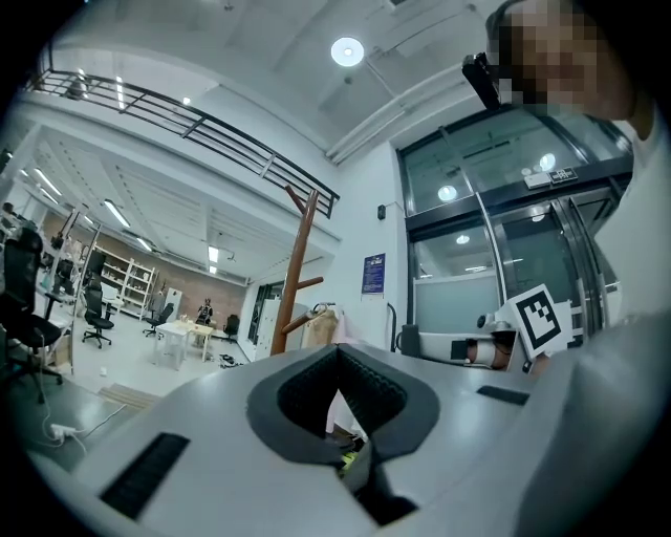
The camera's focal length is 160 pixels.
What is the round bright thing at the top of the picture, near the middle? A ceiling light
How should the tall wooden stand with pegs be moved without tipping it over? Hold its main post upright
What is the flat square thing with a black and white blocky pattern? It is a printed fiducial marker, like the ones used for camera tracking.
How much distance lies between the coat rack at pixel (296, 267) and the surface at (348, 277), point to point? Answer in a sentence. The vector from the coat rack at pixel (296, 267) to the surface at (348, 277) has a length of 1.73 metres.
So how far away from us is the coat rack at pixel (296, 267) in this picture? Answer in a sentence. The z-distance from the camera to the coat rack at pixel (296, 267) is 0.39 metres.
